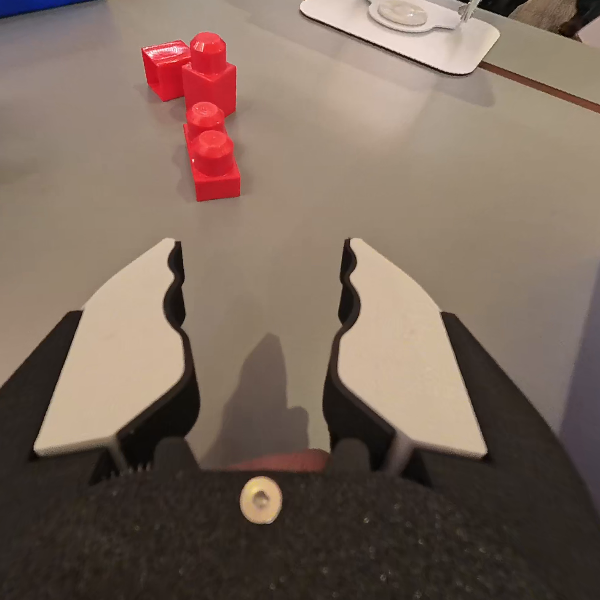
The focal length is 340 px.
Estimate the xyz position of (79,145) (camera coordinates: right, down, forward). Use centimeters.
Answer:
(-17.1, -12.0, 23.2)

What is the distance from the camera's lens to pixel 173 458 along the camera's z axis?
5.8 centimetres

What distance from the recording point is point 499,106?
1.153ft

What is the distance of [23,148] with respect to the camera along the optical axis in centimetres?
22.1

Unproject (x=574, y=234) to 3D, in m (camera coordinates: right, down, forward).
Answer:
(0.203, -0.052, 0.276)

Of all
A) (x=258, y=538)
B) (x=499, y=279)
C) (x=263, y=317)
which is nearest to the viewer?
(x=258, y=538)

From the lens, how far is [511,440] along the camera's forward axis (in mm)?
68

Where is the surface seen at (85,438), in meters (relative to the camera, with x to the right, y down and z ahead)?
(-0.039, 0.024, 0.060)

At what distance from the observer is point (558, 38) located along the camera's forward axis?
457mm

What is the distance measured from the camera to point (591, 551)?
0.057m

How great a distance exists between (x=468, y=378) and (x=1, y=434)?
9.2 cm

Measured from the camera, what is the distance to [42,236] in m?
0.193

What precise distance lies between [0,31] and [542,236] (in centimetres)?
52.3

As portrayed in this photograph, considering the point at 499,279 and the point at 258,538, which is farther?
the point at 499,279

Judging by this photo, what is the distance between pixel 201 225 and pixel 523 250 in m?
0.228

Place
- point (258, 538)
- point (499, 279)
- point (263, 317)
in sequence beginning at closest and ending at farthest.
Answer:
1. point (258, 538)
2. point (263, 317)
3. point (499, 279)

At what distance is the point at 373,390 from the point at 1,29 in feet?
1.561

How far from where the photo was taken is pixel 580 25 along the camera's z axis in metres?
2.409

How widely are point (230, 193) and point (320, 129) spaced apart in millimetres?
117

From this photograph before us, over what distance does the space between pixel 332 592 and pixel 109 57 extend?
1.348 feet

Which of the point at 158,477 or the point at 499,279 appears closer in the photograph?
the point at 158,477

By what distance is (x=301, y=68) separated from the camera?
331mm
